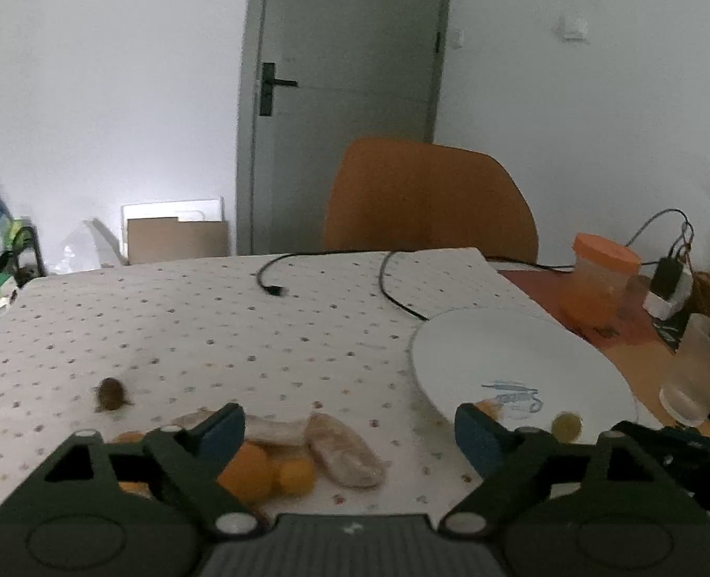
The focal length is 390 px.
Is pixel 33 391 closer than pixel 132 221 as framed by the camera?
Yes

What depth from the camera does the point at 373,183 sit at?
72.0 cm

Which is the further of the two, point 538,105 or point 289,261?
point 538,105

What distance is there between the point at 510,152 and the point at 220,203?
115.4cm

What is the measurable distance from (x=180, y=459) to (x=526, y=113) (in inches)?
52.82

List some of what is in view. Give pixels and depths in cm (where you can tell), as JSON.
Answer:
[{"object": "white plate", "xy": [509, 353], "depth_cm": 35.1}, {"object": "brown fruit", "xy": [111, 394], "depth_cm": 24.4}, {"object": "orange chair", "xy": [429, 203], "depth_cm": 79.3}, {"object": "black cable", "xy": [382, 287]}]

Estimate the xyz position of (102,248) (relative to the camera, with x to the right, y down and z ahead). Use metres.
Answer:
(-1.000, -0.176, 1.318)

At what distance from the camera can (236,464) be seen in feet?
0.63

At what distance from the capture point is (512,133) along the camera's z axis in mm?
1193

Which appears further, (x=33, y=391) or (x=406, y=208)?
(x=406, y=208)

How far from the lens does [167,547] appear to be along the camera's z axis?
4.6 cm

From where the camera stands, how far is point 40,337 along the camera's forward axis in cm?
31.0

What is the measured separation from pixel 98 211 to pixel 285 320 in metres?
1.51

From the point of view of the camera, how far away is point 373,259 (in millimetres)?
551

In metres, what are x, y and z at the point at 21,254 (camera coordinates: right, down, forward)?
(-1.477, -0.185, 1.265)

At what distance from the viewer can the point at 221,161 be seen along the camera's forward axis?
4.955ft

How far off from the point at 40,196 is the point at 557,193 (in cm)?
200.7

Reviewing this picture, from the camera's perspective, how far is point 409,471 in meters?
0.24
